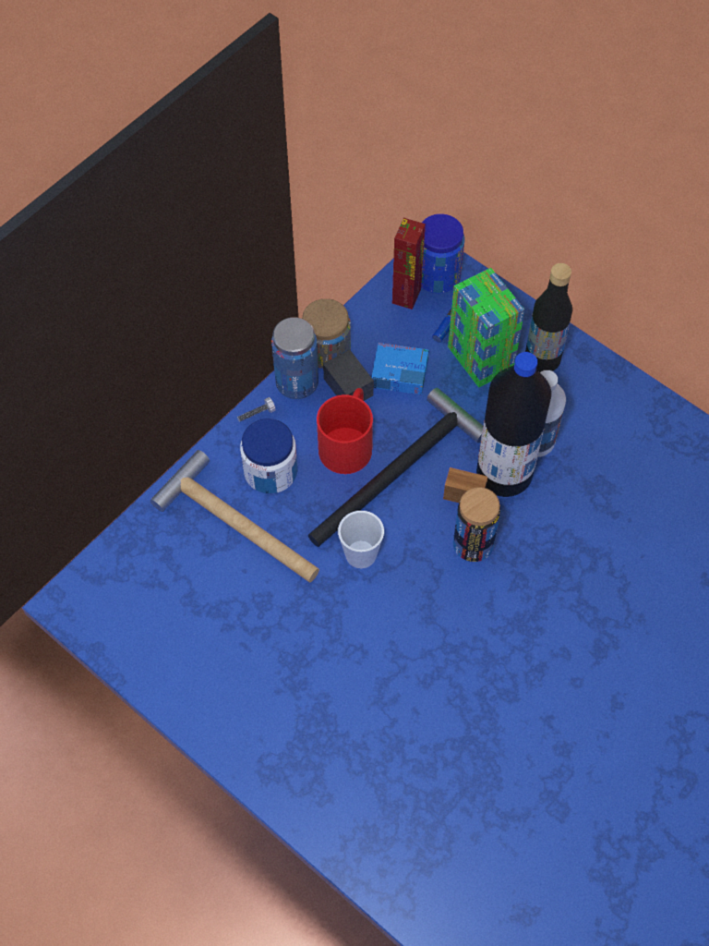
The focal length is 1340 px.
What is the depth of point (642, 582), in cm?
200.5
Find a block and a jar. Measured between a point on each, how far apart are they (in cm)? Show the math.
Block: pixel (347, 376), depth ≈ 212.8 cm
Jar: pixel (295, 357), depth ≈ 205.5 cm
Gap in the image plane ≈ 8.2 cm
Depth gap = 212.8 − 205.5 = 7.3 cm
Distance = √(gap in the image plane² + depth gap²) = √(8.2² + 7.3²) = 11.0 cm
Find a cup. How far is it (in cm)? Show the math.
Location: (361, 538)
Edges: (350, 563), (367, 511)
Span in the image = √((367 − 350)² + (563 − 511)²) = 55 px
Physical span ≈ 8.1 cm
Depth = focal length × physical span / span in the image = 1340 × 8.1 / 55 = 197.3 cm
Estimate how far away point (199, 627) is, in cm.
197.2
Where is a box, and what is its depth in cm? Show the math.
Location: (408, 262)
Edges: (393, 262), (422, 264)
Span in the image = √((422 − 393)² + (264 − 262)²) = 29 px
Physical span ≈ 4.7 cm
Depth = focal length × physical span / span in the image = 1340 × 4.7 / 29 = 217.2 cm
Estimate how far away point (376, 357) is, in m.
2.165
